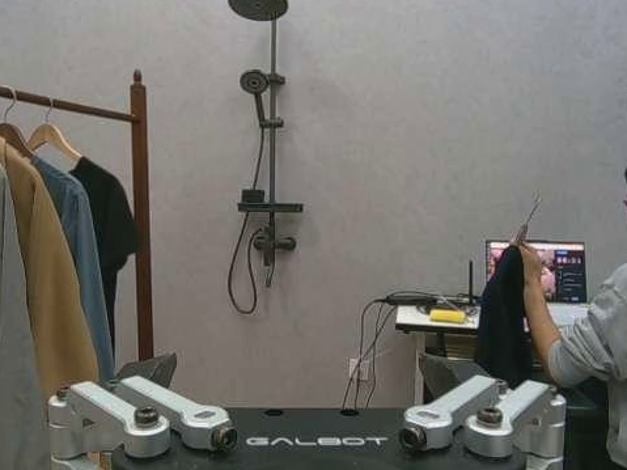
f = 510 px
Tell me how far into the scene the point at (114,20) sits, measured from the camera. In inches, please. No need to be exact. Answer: 95
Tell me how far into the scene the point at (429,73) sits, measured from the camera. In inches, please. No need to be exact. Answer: 86
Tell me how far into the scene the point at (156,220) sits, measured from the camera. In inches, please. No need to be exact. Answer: 97
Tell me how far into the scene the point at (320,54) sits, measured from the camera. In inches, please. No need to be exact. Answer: 89
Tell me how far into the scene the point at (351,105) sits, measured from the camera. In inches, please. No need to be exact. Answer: 88
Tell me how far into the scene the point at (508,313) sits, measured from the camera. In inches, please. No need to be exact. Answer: 53
